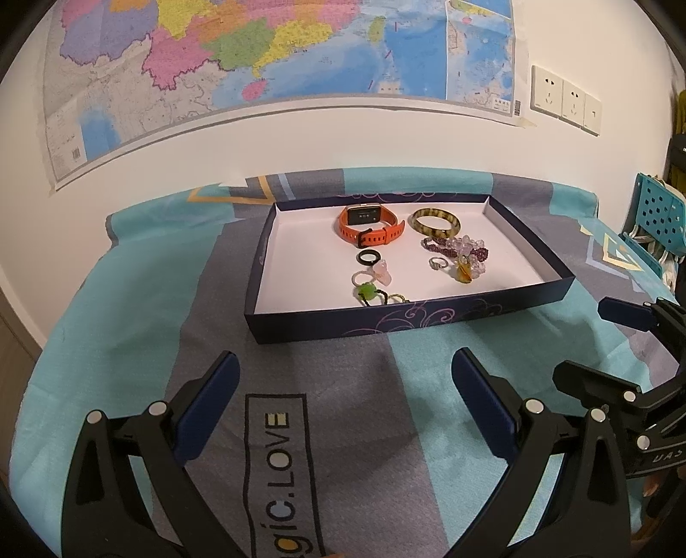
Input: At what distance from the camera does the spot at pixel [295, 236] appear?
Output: 29.3 centimetres
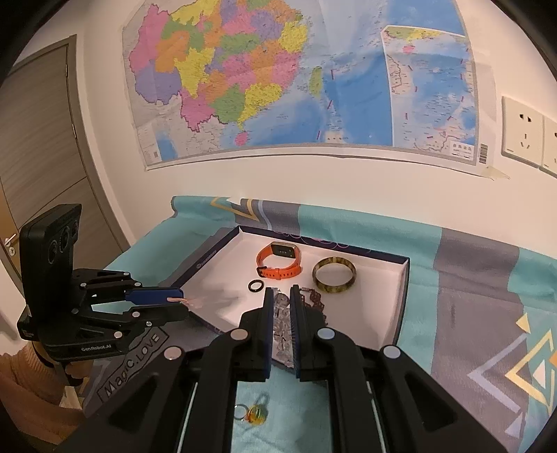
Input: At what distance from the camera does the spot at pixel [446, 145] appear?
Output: 20.6 centimetres
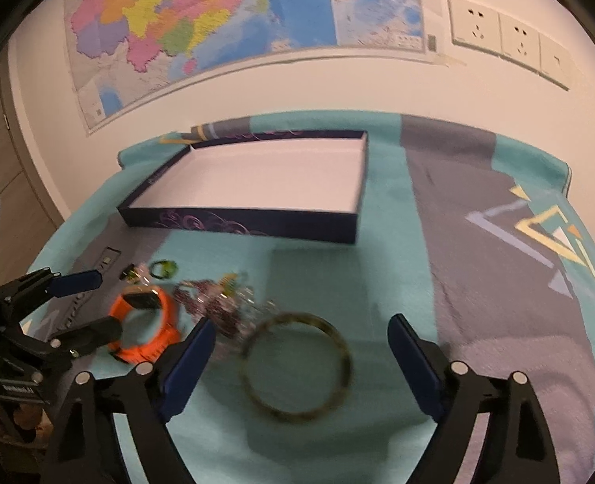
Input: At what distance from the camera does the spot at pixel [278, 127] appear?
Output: 37.9 centimetres
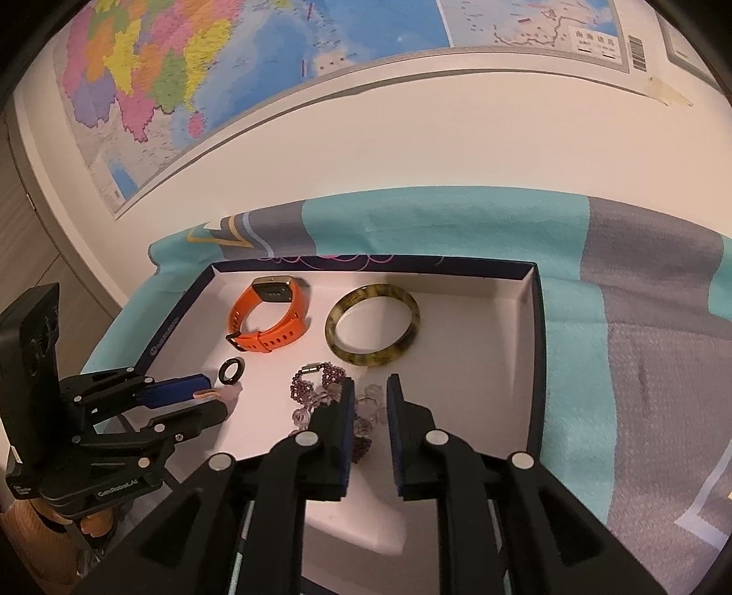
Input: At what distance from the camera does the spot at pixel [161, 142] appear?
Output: 25.0 centimetres
